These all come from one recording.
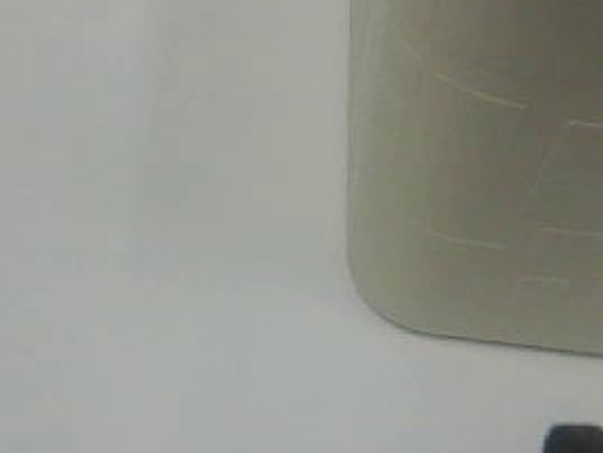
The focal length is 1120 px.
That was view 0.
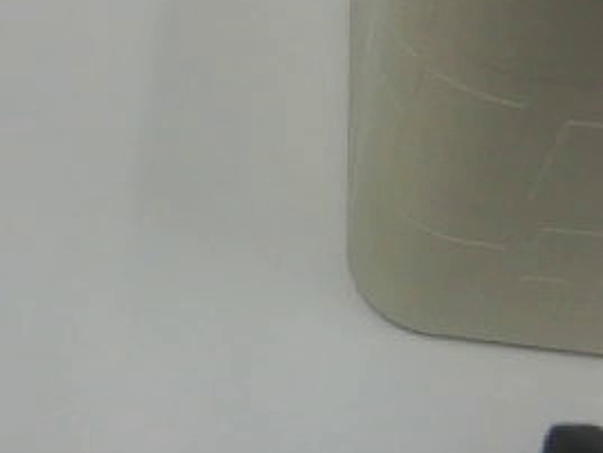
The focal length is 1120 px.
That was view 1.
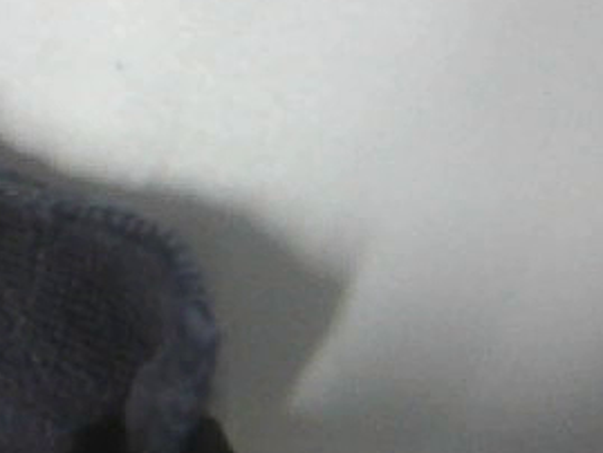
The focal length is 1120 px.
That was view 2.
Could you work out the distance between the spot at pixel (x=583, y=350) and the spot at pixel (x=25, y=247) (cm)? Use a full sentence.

distance from the spot at pixel (x=583, y=350) to the spot at pixel (x=25, y=247) is roughly 6.2 cm

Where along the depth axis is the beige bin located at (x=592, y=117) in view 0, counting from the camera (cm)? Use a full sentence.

The depth at the beige bin located at (x=592, y=117) in view 0 is 32.0 cm.

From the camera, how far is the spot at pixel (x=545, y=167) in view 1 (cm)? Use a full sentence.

The spot at pixel (x=545, y=167) in view 1 sits 33.8 cm from the camera.

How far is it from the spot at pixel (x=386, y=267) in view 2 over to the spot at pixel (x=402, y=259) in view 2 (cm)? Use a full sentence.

The spot at pixel (x=402, y=259) in view 2 lies at a distance from the spot at pixel (x=386, y=267) in view 2 of about 0.2 cm.

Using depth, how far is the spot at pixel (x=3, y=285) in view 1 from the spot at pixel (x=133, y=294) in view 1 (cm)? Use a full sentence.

From the spot at pixel (x=3, y=285) in view 1 to the spot at pixel (x=133, y=294) in view 1 it is 4.9 cm.

